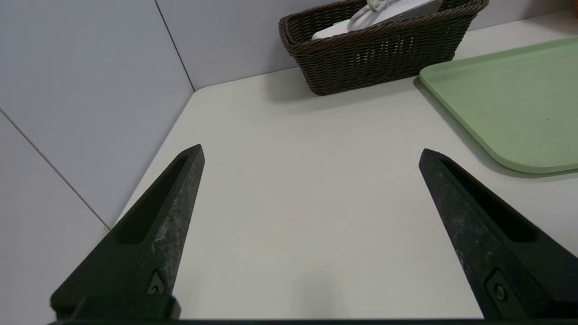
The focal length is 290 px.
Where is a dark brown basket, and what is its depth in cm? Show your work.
Location: (378, 54)
Endpoints: (294, 57), (475, 16)
Apparent span = sqrt((475 - 294)^2 + (57 - 16)^2) = 186 px
Actual span ≈ 25.3 cm
Distance = focal length * actual span / apparent span = 290 * 25.3 / 186 = 39.4 cm
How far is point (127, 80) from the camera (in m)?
0.429
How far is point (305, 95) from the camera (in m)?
0.504
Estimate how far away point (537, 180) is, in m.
0.267
